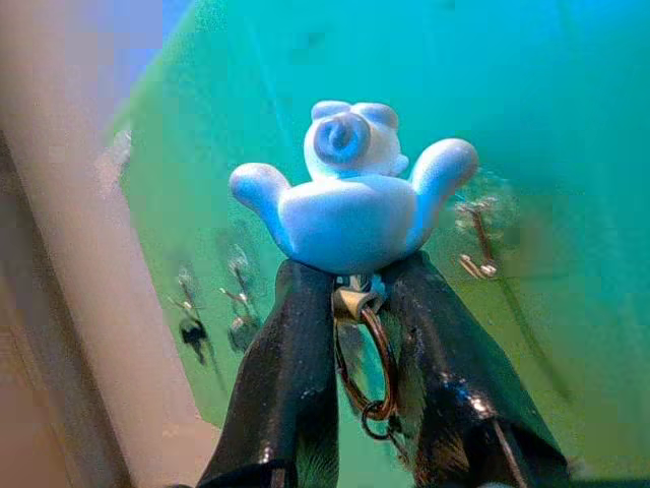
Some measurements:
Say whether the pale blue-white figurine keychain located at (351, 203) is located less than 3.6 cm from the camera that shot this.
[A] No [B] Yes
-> [A] No
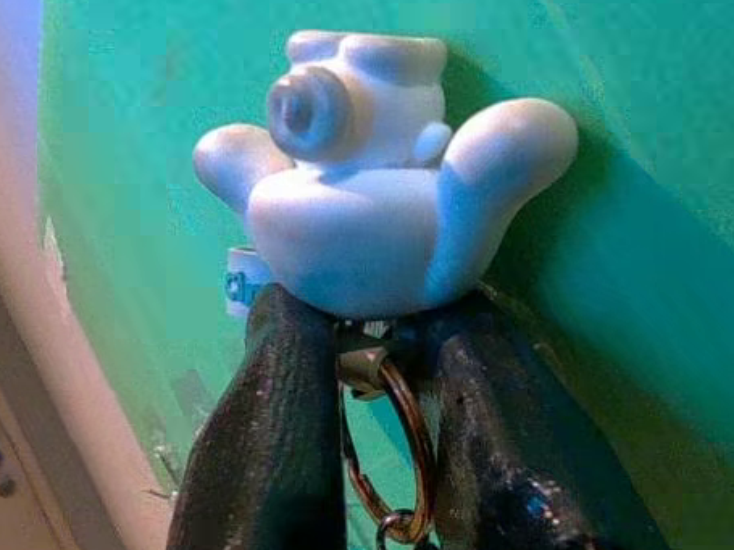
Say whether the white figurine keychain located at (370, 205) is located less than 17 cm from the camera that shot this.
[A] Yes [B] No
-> [A] Yes
